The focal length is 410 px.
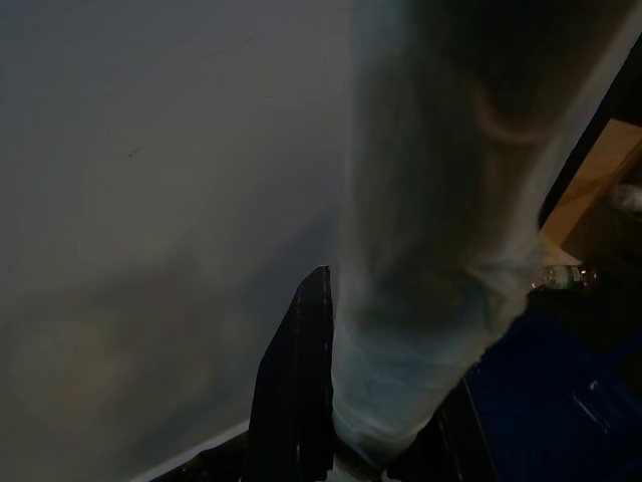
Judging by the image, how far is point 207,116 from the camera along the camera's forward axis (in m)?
0.276

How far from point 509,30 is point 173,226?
0.310 m

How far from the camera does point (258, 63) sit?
0.269 meters

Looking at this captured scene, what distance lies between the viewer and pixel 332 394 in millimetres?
65

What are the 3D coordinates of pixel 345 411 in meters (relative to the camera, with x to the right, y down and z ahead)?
(0.004, 0.026, 0.061)

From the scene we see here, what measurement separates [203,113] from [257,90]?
0.132ft

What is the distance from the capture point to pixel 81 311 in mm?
326

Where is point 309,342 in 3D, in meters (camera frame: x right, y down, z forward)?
(-0.002, 0.018, 0.072)

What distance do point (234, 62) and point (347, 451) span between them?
0.828ft

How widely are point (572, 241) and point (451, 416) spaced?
1008mm

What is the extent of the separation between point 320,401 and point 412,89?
49 millimetres

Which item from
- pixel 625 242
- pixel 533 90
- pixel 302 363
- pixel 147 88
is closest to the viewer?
pixel 533 90

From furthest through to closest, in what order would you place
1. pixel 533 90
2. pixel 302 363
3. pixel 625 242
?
pixel 625 242, pixel 302 363, pixel 533 90

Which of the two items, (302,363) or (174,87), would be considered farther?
(174,87)

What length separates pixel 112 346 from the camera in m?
0.365

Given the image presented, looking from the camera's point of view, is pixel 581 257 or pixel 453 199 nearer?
pixel 453 199

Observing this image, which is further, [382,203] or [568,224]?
[568,224]

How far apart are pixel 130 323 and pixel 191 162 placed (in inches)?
6.40

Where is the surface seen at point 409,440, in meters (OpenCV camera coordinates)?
(0.014, 0.032, 0.065)

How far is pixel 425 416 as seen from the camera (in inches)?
2.38

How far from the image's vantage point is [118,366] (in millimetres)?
385

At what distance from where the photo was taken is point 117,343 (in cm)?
36.6

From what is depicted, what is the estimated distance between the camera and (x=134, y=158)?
271 millimetres
